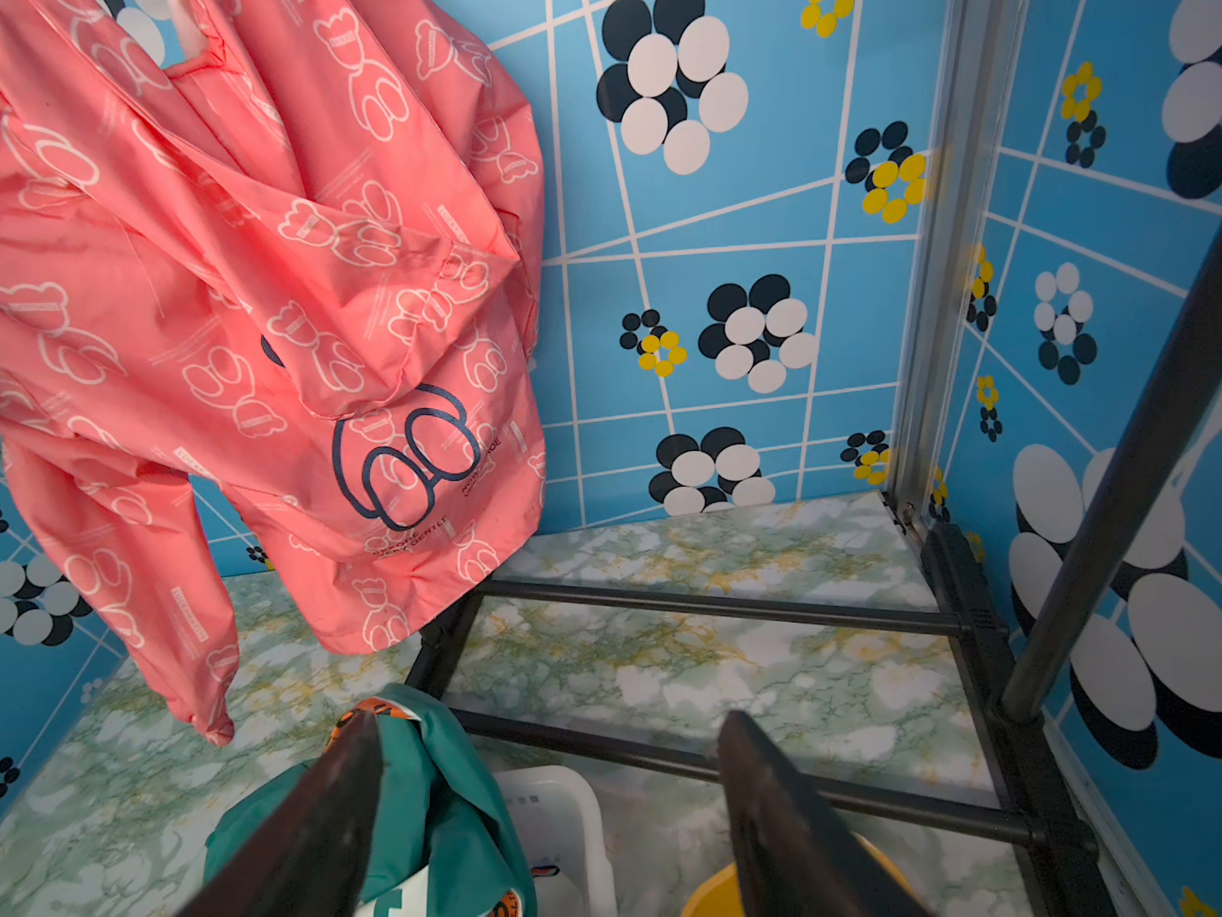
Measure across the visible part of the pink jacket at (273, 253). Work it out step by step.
Real span ≈ 41.3 cm
Opposite edges: (5, 446), (512, 82)
Span in pixels = √((512 − 5)² + (446 − 82)²) = 624 px
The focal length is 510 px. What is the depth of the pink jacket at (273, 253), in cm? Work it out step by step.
Depth = focal length × real span / span in pixels = 510 × 41.3 / 624 = 33.8 cm
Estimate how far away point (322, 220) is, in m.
0.313
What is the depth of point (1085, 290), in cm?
36.1
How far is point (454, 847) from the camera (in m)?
0.324
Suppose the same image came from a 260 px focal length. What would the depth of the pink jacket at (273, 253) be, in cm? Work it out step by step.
Depth = focal length × real span / span in pixels = 260 × 41.3 / 624 = 17.2 cm
